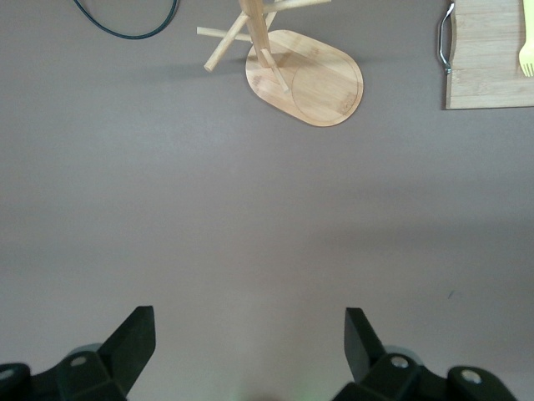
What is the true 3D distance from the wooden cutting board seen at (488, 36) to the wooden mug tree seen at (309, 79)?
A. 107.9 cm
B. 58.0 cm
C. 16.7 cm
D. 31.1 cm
D. 31.1 cm
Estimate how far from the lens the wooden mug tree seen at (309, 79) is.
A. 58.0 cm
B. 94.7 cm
A. 58.0 cm
